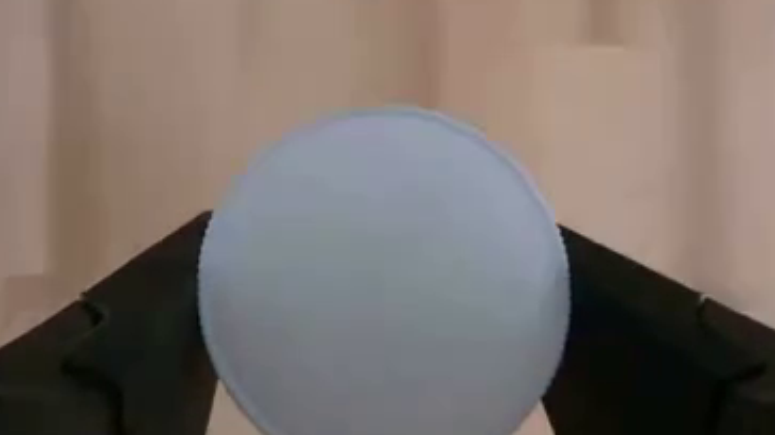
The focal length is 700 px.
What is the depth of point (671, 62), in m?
0.30
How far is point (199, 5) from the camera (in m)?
0.24
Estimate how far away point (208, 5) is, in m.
0.25
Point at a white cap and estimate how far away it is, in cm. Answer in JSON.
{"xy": [385, 271], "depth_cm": 8.0}
